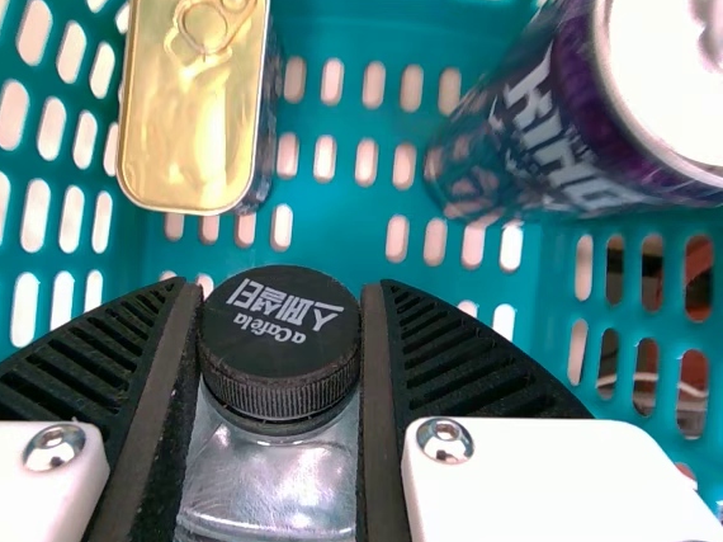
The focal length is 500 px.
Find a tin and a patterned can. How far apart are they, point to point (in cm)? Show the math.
Tin: at (203, 85), depth ~ 19.0 cm
Patterned can: at (598, 116), depth ~ 8.7 cm
Offset across the image ~ 10.2 cm
Depth offset = 19.0 - 8.7 = 10.3 cm
Distance = sqrt(offset across the image**2 + depth offset**2) = sqrt(10.2**2 + 10.3**2) = 14.5 cm
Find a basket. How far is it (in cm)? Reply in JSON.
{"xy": [31, 236], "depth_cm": 17.3}
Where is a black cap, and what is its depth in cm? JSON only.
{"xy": [279, 331], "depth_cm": 11.1}
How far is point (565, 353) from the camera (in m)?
0.205
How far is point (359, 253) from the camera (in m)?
0.237
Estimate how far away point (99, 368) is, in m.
0.090
